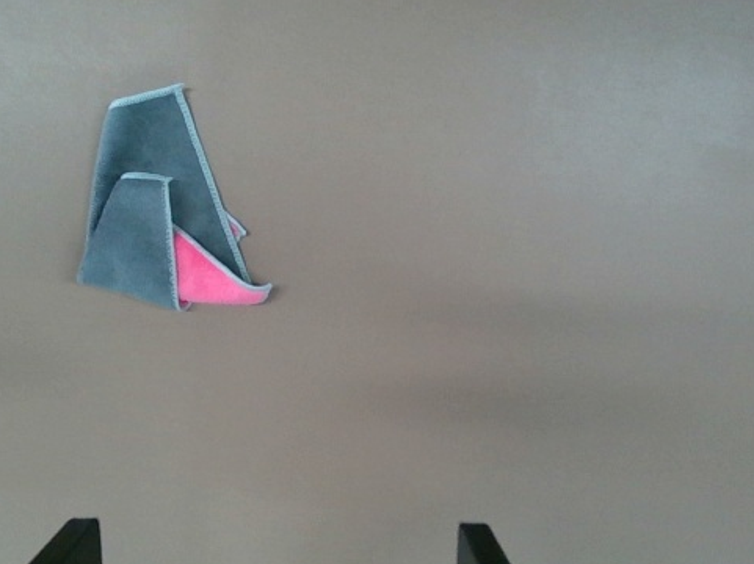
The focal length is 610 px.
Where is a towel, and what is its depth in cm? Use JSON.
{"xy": [162, 237], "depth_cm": 53.3}
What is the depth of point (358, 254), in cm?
57.3
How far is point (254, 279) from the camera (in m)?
0.576
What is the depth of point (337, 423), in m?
0.617
